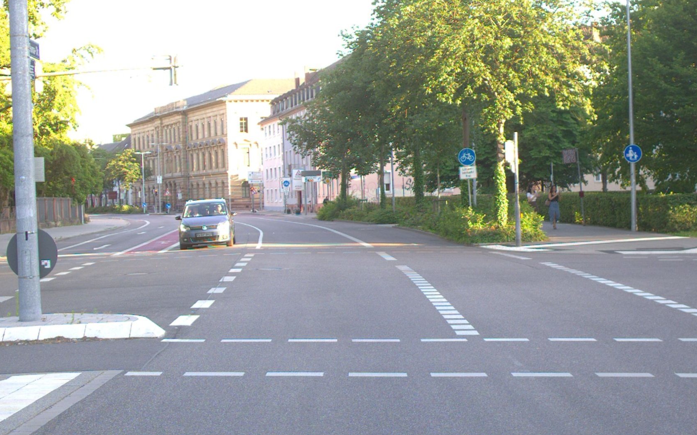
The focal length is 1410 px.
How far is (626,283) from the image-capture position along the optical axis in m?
23.9

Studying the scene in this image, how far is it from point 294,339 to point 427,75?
1210 inches

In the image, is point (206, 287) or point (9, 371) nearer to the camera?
point (9, 371)

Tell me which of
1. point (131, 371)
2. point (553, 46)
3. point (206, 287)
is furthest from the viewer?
point (553, 46)

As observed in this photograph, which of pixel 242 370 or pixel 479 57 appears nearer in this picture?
pixel 242 370

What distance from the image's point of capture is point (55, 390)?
11.2 metres

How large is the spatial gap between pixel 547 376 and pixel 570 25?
104ft

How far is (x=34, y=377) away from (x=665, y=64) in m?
38.6

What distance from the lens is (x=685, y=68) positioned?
45.9 m

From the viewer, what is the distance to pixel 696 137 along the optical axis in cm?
4740

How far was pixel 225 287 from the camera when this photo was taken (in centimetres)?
2415

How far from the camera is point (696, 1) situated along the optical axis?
52520mm

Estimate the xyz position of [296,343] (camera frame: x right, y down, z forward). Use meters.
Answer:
(-0.55, 1.32, 14.93)

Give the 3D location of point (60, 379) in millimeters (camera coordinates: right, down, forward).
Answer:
(-2426, 1351, 11906)

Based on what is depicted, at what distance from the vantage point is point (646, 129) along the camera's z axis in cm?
5274

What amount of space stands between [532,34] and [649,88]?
8.49 metres

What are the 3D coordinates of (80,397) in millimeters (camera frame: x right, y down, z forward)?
(-2060, 1376, 10867)

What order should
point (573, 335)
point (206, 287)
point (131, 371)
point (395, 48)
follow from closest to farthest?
point (131, 371)
point (573, 335)
point (206, 287)
point (395, 48)

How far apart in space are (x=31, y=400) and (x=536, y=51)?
33.1m

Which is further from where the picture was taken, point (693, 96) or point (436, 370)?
point (693, 96)

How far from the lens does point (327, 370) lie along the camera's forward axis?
12.6 metres

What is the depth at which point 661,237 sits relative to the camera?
42454mm

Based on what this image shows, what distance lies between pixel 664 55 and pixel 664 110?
1839 mm
